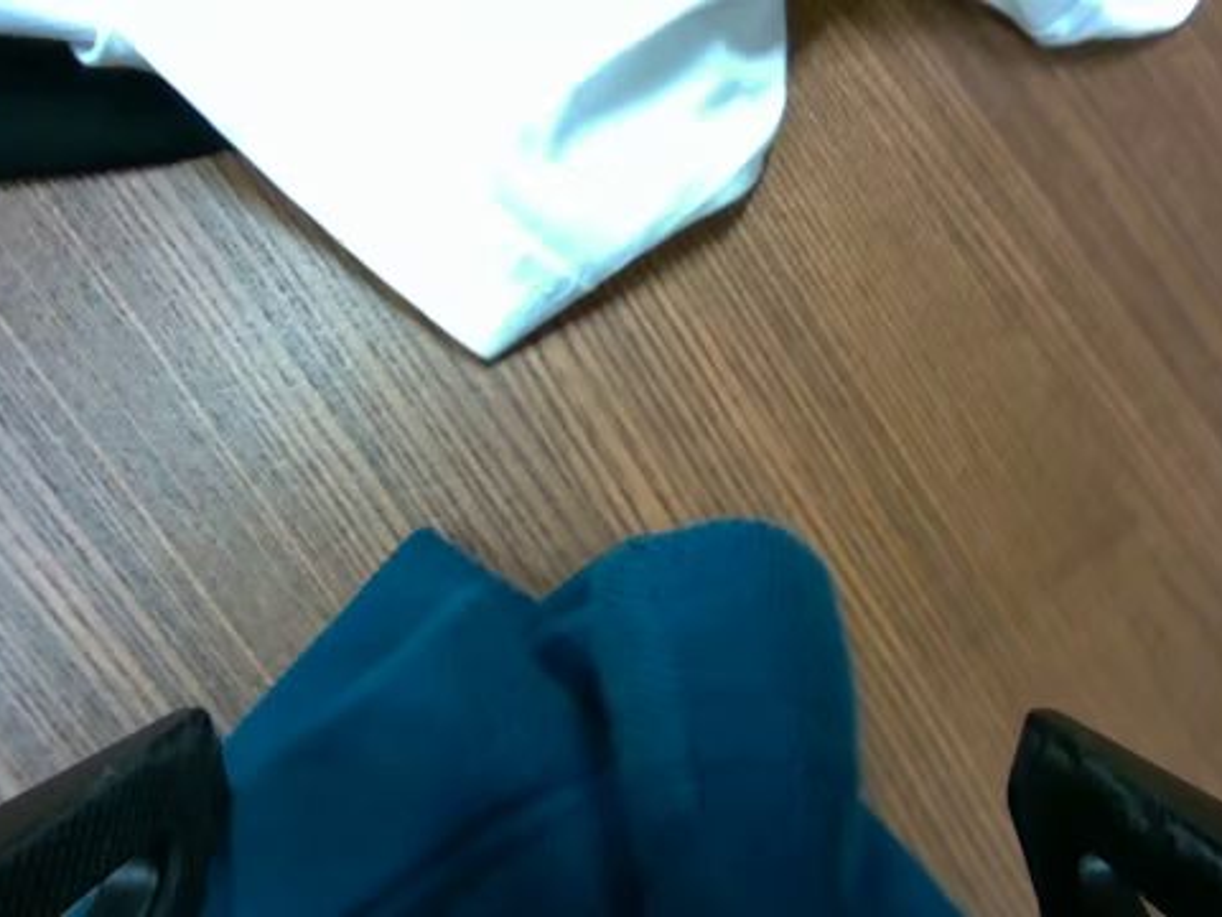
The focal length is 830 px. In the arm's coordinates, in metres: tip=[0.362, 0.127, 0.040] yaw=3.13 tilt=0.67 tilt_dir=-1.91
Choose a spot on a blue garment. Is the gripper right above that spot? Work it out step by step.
Blue garment: pixel (512, 752)
Spot straight below the gripper: (549, 704)
Gap right in the picture ≈ -0.006 m
Gap up in the picture ≈ -0.008 m
Picture right, in the arm's axes = (cos(yaw), sin(yaw)) = (cos(3.13), sin(3.13)) = (-1.000, 0.012)
Picture up, in the arm's axes = (-sin(yaw), cos(yaw)) = (-0.012, -1.000)
Move = gap right * picture right + gap up * picture up = -0.006 * (-1.000, 0.012) + (-0.008) * (-0.012, -1.000) = (0.006, 0.008) m
New position = tip + move = (0.362, 0.127) + (0.006, 0.008) = (0.368, 0.135) m
Length of the move = sqrt(0.006^2 + 0.008^2) = 0.010 m
Lined up (within 0.02 m)? 0.010 < 0.02, so yes
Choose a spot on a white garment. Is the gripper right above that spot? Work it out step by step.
White garment: pixel (502, 138)
Spot straight below the gripper: (549, 704)
Gap right in the picture ≈ -0.013 m
Gap up in the picture ≈ 0.089 m
Picture right, in the arm's axes = (cos(yaw), sin(yaw)) = (cos(3.13), sin(3.13)) = (-1.000, 0.012)
Picture up, in the arm's axes = (-sin(yaw), cos(yaw)) = (-0.012, -1.000)
Move = gap right * picture right + gap up * picture up = -0.013 * (-1.000, 0.012) + 0.089 * (-0.012, -1.000) = (0.012, -0.089) m
New position = tip + move = (0.362, 0.127) + (0.012, -0.089) = (0.374, 0.038) m
Length of the move = sqrt(0.012^2 + (-0.089)^2) = 0.090 m
Lined up (within 0.02 m)? 0.090 >= 0.02, so no
